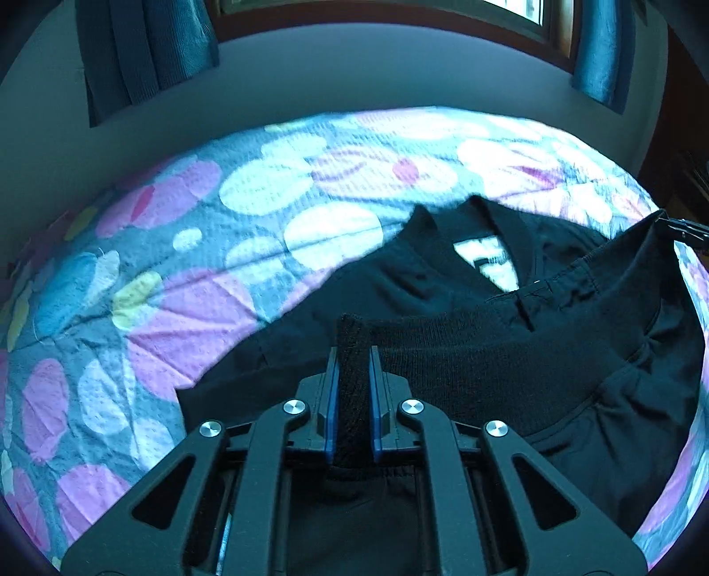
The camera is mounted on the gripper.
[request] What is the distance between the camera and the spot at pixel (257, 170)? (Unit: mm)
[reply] 303
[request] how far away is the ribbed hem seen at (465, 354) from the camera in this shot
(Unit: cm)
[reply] 12.9
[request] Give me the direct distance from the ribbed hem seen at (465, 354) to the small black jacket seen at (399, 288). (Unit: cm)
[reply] 7.9
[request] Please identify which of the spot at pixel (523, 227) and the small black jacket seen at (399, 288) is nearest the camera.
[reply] small black jacket seen at (399, 288)
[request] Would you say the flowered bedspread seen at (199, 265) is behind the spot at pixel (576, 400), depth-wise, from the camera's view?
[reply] Yep.
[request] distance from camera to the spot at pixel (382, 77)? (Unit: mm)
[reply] 499
